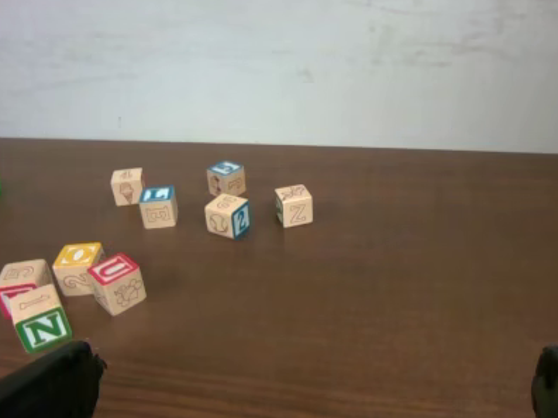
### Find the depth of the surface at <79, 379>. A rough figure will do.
9 centimeters

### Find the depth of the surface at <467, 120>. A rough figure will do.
57 centimeters

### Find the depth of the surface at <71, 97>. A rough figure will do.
66 centimeters

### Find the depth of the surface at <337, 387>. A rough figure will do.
29 centimeters

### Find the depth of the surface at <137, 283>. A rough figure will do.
36 centimeters

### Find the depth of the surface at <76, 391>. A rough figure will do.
9 centimeters

